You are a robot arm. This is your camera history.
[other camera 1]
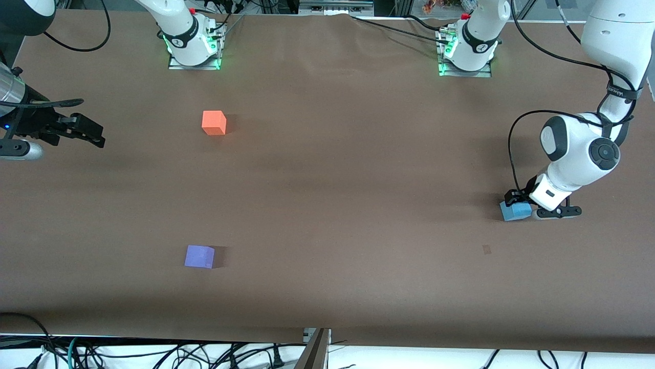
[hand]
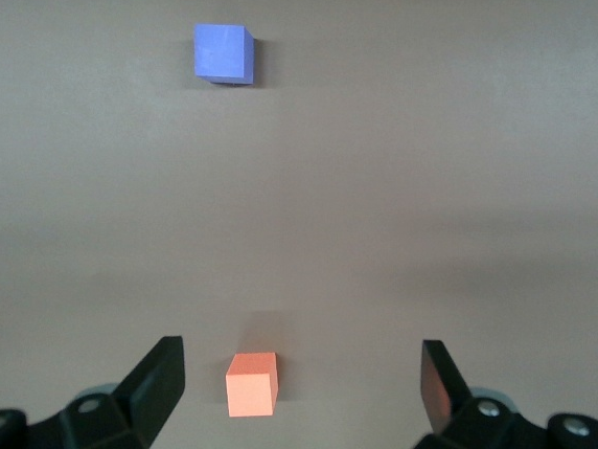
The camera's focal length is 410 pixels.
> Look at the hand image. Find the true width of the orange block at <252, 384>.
75 mm.
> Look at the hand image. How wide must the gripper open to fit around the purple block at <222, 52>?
73 mm.
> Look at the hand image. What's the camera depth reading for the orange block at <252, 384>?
550 mm.
